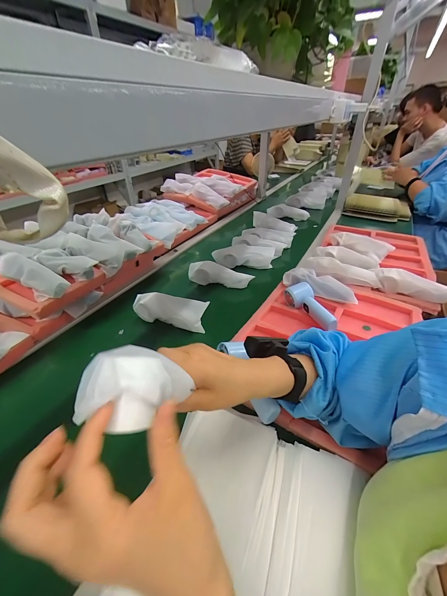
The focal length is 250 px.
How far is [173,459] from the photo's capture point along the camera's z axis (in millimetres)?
172

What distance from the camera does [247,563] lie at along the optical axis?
0.271 metres

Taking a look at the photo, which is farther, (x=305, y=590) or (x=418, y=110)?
(x=418, y=110)

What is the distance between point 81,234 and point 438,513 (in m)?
0.873

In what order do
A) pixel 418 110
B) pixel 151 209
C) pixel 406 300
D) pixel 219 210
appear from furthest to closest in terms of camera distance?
pixel 418 110
pixel 219 210
pixel 151 209
pixel 406 300

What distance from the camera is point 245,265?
2.731 ft

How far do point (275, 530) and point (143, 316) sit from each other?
47.7 centimetres

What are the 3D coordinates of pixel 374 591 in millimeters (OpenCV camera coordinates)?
(122, 237, 202)

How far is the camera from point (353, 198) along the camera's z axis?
1.212m

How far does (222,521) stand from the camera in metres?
0.299

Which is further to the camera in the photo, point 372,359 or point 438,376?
point 372,359

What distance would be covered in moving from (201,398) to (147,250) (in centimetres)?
58.2

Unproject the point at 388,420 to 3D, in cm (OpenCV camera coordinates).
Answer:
(18.3, 13.6, 27.8)

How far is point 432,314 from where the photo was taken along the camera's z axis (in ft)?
2.033

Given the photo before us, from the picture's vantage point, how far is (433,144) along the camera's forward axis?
1.630 m

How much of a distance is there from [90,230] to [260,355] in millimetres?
632

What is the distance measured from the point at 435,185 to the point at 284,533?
1.373 metres

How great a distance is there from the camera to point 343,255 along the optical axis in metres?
0.758

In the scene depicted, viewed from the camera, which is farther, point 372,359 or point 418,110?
point 418,110

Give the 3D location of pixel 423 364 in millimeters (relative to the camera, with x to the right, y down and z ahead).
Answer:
(170, 57, 213)

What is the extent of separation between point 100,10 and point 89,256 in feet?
7.361

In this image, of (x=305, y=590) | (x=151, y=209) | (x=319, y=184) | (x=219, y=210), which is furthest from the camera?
(x=319, y=184)

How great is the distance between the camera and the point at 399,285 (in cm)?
65.1
